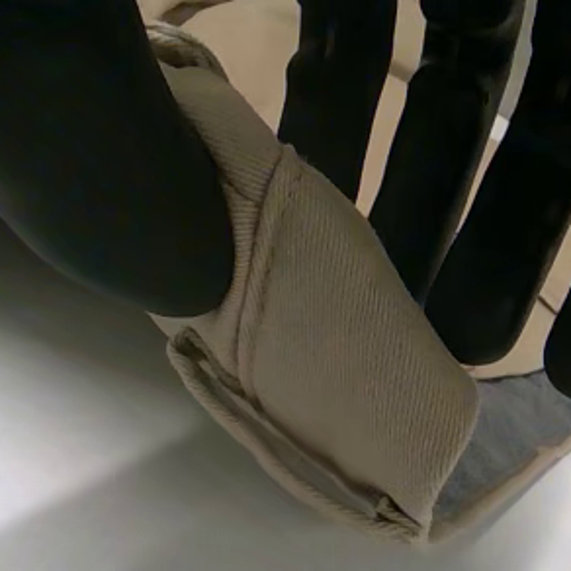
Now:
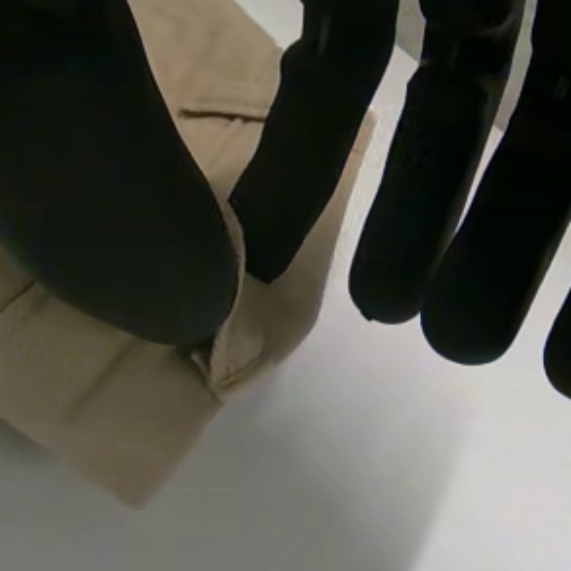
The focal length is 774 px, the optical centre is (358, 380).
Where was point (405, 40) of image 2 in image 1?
out of view
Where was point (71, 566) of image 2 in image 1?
out of view
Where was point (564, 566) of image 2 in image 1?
out of view
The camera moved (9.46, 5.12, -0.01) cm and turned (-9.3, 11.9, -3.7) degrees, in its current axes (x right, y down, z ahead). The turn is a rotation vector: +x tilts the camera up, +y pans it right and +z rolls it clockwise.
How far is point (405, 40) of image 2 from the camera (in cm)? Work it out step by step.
Match in image 1: out of view, so can't triangulate
Depth by eye: about 62.5 cm
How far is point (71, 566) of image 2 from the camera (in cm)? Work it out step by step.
Match in image 1: out of view, so can't triangulate
Depth by eye: about 16.0 cm
